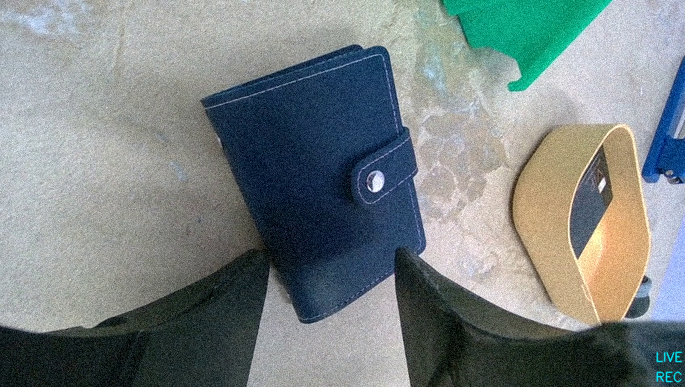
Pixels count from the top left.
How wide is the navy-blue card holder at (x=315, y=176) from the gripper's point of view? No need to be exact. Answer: 75 mm
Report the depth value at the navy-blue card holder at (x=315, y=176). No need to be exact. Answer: 135 mm
